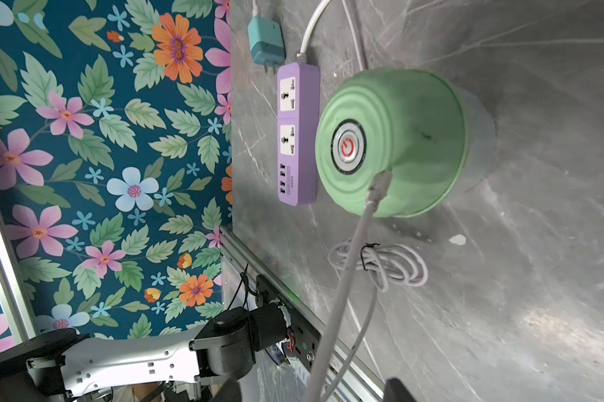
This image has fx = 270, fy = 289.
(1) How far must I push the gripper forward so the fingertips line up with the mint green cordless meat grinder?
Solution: 86 mm
